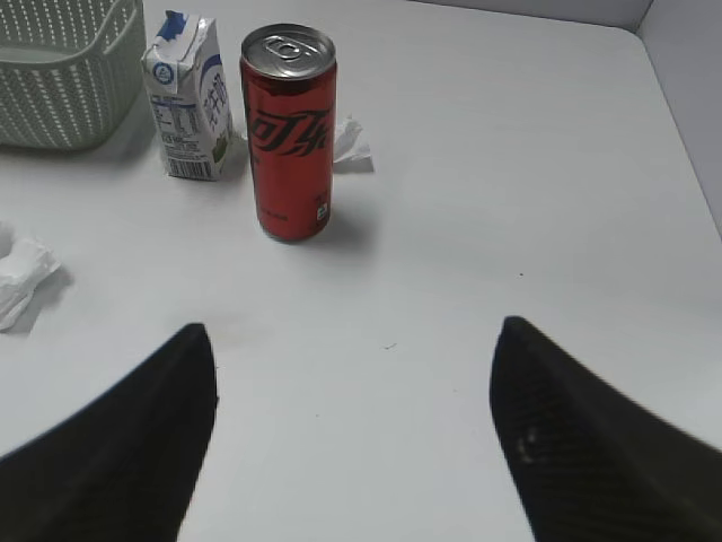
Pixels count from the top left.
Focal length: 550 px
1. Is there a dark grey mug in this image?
No
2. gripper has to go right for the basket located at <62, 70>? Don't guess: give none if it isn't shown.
No
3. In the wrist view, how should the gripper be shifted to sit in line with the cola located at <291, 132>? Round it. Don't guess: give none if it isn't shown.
4 centimeters left; 0 centimeters up
